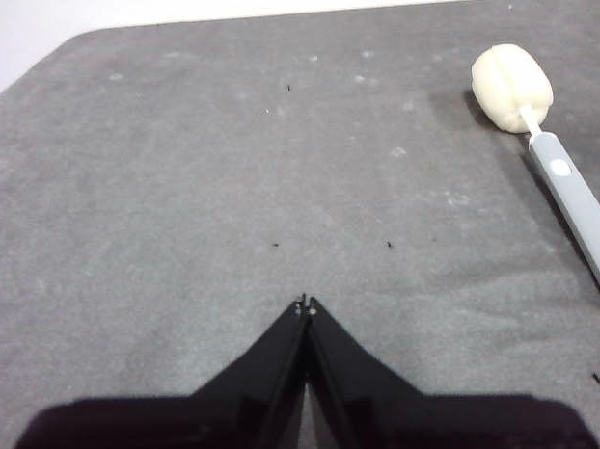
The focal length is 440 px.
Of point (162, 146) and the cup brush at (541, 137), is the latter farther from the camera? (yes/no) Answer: no
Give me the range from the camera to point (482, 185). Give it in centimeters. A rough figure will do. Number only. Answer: 31
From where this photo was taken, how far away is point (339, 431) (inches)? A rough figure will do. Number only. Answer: 3
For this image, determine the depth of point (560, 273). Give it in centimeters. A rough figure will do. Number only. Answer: 25
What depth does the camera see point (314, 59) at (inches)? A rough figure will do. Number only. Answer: 21
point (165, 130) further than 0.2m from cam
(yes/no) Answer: yes
